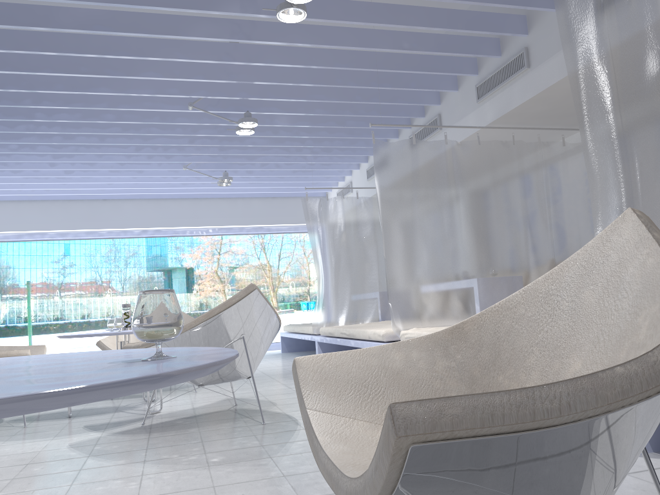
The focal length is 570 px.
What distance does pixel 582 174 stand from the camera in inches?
192

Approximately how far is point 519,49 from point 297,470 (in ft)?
11.4

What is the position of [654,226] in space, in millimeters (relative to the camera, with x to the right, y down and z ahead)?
(662, -43, 1166)

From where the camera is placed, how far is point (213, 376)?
3194 millimetres

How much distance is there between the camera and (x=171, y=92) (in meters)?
4.79

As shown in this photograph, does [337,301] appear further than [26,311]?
No

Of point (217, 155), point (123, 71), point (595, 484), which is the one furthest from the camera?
point (217, 155)

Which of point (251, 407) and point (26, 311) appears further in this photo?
point (26, 311)

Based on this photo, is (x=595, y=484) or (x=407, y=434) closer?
(x=407, y=434)

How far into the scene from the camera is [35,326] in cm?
971

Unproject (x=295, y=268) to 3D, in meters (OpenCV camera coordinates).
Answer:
(-0.67, 0.40, 11.04)

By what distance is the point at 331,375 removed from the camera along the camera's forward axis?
1420 mm

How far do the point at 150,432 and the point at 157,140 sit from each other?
12.5 ft

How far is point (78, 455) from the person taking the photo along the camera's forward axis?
262cm

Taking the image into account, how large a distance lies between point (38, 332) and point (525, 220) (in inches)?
332

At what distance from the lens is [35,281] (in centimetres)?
980

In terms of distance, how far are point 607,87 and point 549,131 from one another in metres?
2.96

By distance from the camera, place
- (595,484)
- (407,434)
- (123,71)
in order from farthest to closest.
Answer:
(123,71)
(595,484)
(407,434)

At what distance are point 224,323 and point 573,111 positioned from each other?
3.23 m

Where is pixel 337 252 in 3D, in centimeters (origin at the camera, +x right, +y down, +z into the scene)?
(8, 6, 651)

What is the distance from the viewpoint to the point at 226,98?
5273 mm

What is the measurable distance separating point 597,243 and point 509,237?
135 inches

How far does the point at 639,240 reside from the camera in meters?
1.15
